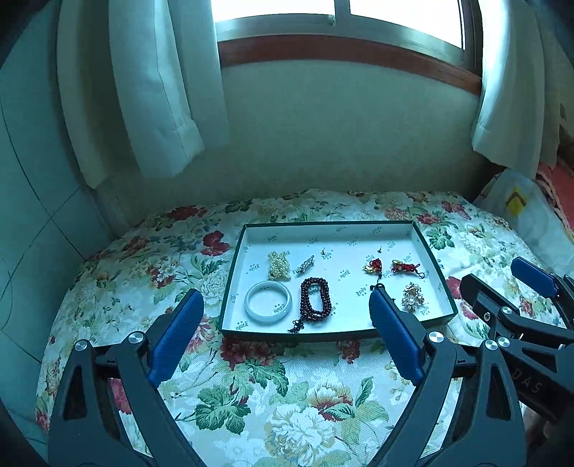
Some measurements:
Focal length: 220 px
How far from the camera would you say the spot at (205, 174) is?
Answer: Around 575 millimeters.
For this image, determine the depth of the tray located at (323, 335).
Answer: Around 246 millimeters.
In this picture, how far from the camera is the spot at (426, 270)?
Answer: Around 334 millimeters.
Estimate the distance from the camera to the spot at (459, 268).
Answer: Around 331 millimeters.
